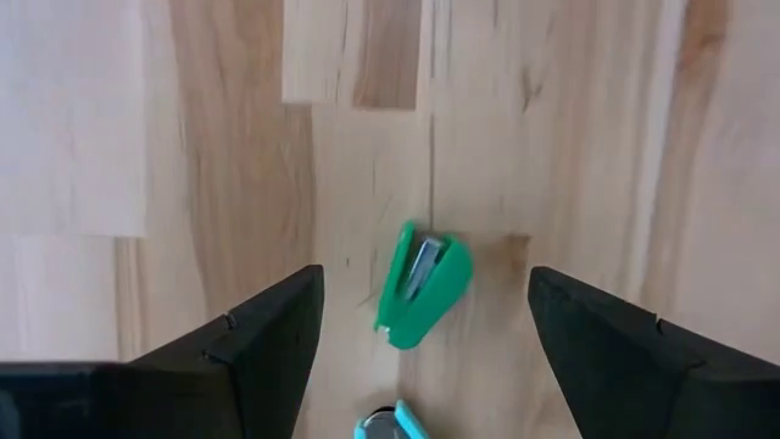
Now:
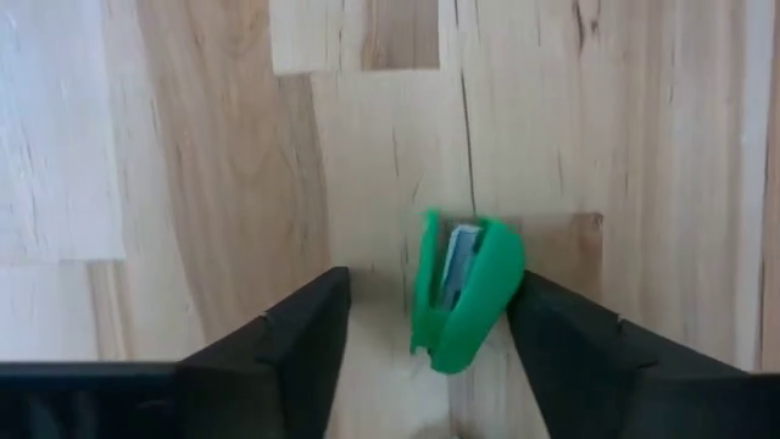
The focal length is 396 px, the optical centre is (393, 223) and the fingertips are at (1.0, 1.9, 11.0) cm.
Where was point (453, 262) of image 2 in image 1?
[418, 266]
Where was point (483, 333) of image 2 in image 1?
[431, 322]
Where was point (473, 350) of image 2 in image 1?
[422, 334]
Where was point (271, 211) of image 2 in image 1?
[270, 212]
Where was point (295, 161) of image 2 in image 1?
[293, 173]
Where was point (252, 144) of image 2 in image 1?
[260, 156]
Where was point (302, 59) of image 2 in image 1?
[306, 92]
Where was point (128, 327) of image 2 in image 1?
[144, 295]
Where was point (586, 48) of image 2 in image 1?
[530, 108]
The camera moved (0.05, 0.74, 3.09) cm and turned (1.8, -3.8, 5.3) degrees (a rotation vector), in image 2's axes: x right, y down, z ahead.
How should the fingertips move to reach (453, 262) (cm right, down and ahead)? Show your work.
Same point in image 1: (418, 266)
Lens distortion: small
Corrected for the turn = (418, 266) rotated by (-1.8, 3.8, -5.3) degrees = (449, 275)
Parallax in y = 275 − 262 = 13 px
Pixels from centre = 275 − 223 = 52 px
Depth = (focal length × move down − pixels from centre × move ahead) ÷ parallax = (396 × 0.74 − 52 × 3.09) ÷ 13 = (293.04 − 160.68) ÷ 13 = 132.36 ÷ 13 = 10.2 cm
Right of the camera = (x − centre x) × depth ÷ focal length = (453 − 393) × 10.2 ÷ 396 = 1.5 cm
Down from the camera = (y − centre y) × depth ÷ focal length = (262 − 223) × 10.2 ÷ 396 = 1.0 cm
Offset = (right, down, depth) − fingertips = (1.5, 1.0, 10.2) − (1.0, 1.9, 11.0) = (0.5, -0.9, -0.8) cm
If I closed now, would that point be between the fingertips? maybe
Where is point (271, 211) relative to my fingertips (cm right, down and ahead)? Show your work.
Same point in image 1: (270, 212)
Lens distortion: small
Corrected for the turn = (270, 212) rotated by (-1.8, 3.8, -5.3) degrees = (298, 235)
Parallax in x = 298 − 271 = 27 px
Pixels from centre = 298 − 393 = -95 px
Depth = (focal length × move right − pixels from centre × move ahead) ÷ parallax = (396 × 0.05 − (-95) × 3.09) ÷ 27 = (19.8 − (-293.55)) ÷ 27 = 313.35 ÷ 27 = 11.6 cm
Right of the camera = (x − centre x) × depth ÷ focal length = (271 − 393) × 11.6 ÷ 396 = -3.6 cm
Down from the camera = (y − centre y) × depth ÷ focal length = (211 − 223) × 11.6 ÷ 396 = -0.4 cm
Offset = (right, down, depth) − fingertips = (-3.6, -0.4, 11.6) − (1.0, 1.9, 11.0) = (-4.6, -2.3, 0.6) cm
If I closed now, would that point be between the fingertips? no
